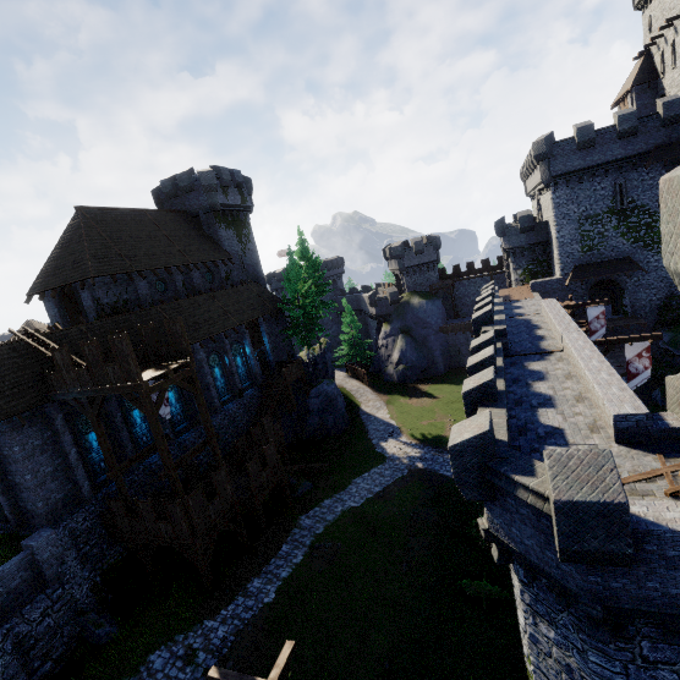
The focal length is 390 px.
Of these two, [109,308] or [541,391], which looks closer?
[541,391]

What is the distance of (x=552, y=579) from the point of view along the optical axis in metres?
10.4

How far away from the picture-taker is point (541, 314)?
29.9 meters

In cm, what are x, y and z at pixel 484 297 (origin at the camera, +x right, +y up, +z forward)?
(1066, 312, 2896)

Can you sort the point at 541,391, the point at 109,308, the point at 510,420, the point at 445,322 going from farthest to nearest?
the point at 445,322, the point at 109,308, the point at 541,391, the point at 510,420

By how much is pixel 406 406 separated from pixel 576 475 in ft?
117

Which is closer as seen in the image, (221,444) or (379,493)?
(379,493)

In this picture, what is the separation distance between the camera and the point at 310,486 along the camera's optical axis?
29297mm

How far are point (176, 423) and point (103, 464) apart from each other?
5.63 metres

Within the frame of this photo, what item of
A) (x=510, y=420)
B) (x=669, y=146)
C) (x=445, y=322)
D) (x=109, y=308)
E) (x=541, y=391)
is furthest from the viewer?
(x=445, y=322)

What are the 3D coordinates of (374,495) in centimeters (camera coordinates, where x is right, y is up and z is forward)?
(245, -1110, 2788)

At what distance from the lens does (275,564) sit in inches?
822

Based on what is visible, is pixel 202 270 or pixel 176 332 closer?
pixel 176 332

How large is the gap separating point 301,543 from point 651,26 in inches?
2298

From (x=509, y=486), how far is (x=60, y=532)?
20.7 metres

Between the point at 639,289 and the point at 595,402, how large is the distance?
94.9 ft

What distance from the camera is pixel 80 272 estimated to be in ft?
85.6

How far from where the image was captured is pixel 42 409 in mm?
19529

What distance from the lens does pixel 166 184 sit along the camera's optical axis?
38.3m

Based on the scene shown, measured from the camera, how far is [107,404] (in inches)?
885

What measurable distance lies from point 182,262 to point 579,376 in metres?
29.8

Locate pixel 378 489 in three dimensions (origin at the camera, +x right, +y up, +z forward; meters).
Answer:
(2.79, -11.00, 28.77)

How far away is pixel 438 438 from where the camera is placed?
1393 inches
